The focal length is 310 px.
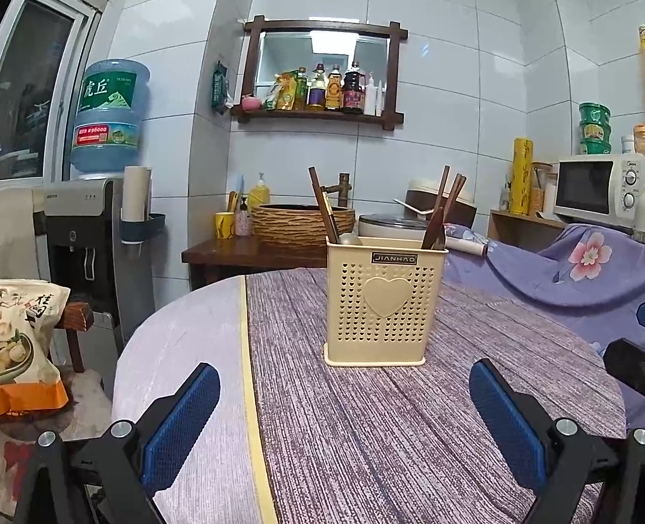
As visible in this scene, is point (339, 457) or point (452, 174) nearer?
point (339, 457)

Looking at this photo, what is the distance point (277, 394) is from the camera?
0.317 m

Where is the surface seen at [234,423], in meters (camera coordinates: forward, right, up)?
(0.263, -0.087, -0.153)

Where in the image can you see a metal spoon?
(349, 238)

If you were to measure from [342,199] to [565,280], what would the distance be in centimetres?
93.1

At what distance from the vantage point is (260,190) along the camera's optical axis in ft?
4.389

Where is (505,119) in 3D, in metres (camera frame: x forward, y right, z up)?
(1.281, 0.925, 0.751)

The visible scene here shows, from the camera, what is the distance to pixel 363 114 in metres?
1.238

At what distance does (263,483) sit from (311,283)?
525 mm

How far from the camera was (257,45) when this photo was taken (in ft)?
3.989

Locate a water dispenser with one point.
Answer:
(87, 247)

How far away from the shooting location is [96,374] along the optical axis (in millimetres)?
463

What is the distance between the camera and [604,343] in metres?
0.507

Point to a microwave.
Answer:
[600,189]

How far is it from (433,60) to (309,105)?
669 mm

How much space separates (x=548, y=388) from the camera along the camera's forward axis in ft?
0.988

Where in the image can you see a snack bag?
(21, 344)

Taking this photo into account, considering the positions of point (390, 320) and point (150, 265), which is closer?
point (390, 320)

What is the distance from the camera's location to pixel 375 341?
374 millimetres

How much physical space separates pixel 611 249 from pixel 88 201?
5.010ft

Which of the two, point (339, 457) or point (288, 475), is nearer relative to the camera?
point (288, 475)

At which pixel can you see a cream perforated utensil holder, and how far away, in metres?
[385,301], 0.358 metres

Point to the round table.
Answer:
(397, 440)
